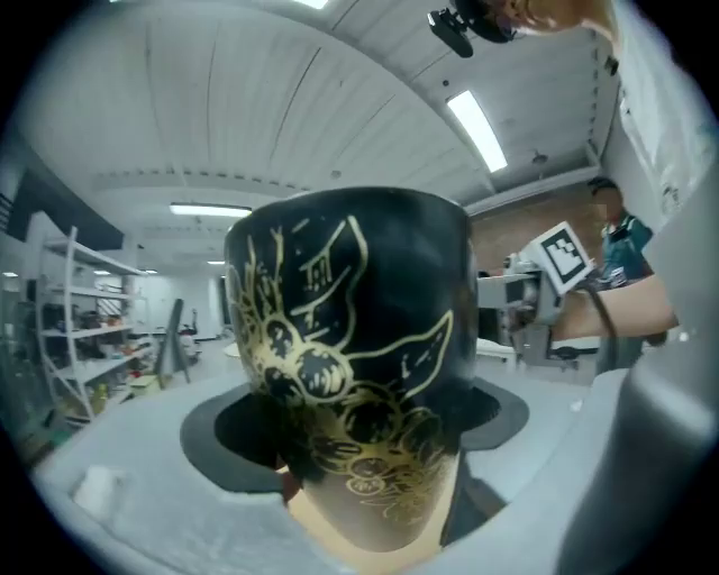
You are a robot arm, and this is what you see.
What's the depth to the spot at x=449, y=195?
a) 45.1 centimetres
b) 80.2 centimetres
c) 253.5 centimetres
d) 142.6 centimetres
c) 253.5 centimetres
